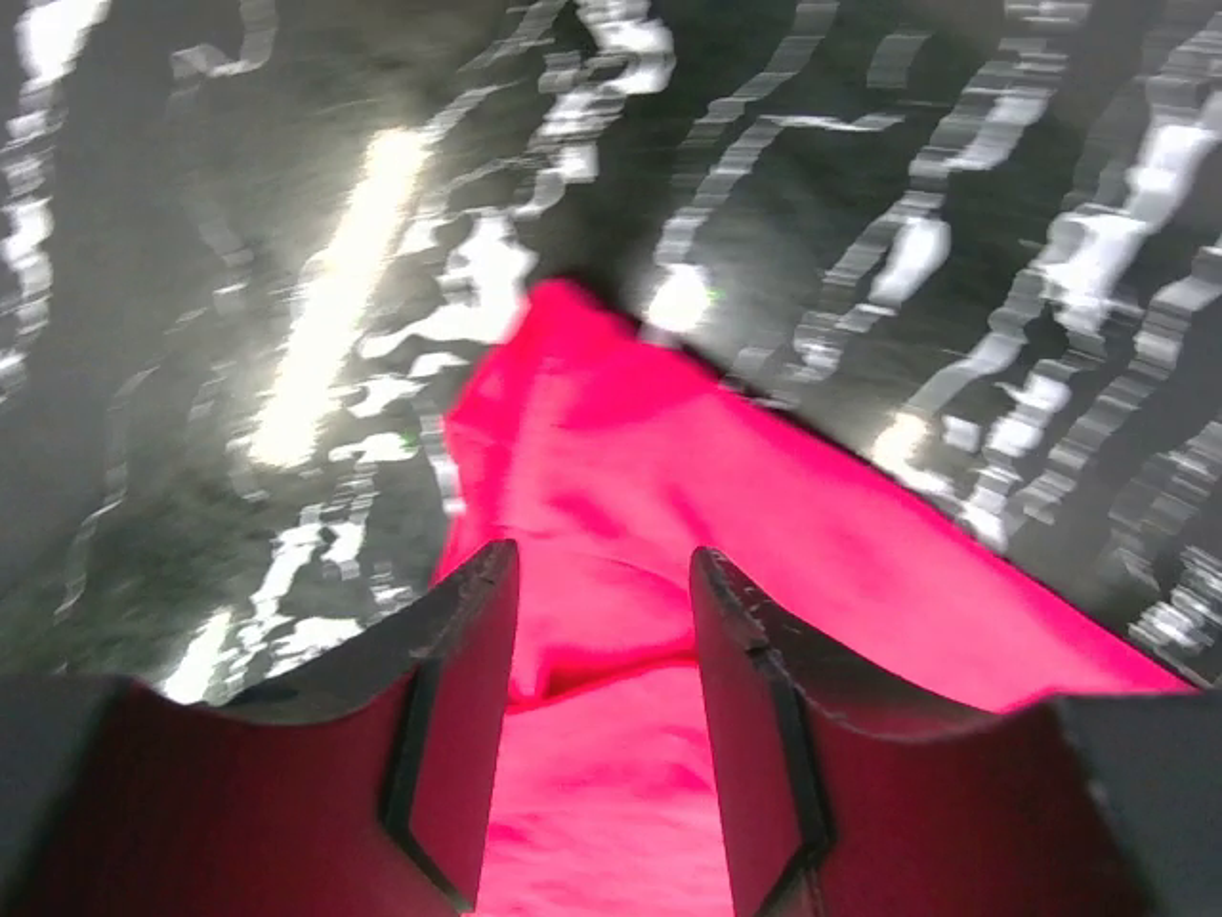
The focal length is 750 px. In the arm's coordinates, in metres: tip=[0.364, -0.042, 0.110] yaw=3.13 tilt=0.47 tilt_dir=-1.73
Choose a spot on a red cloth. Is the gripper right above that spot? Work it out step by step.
Red cloth: at (604, 453)
Going straight down, the gripper lands at: (587, 419)
Error right in the image ≈ 0.005 m
Error up in the image ≈ -0.012 m
Image right, in the arm's axes = (cos(yaw), sin(yaw)) = (cos(3.13), sin(3.13)) = (-1.000, 0.012)
Image up, in the arm's axes = (-sin(yaw), cos(yaw)) = (-0.012, -1.000)
Move = error right * image right + error up * image up = 0.005 * (-1.000, 0.012) + (-0.012) * (-0.012, -1.000) = (-0.005, 0.012) m
Target = tip + move = (0.364, -0.042) + (-0.005, 0.012) = (0.359, -0.030) m
Distance to move = sqrt((-0.005)^2 + 0.012^2) = 0.013 m
Lined up (within 0.02 m)? 0.013 < 0.02, so yes
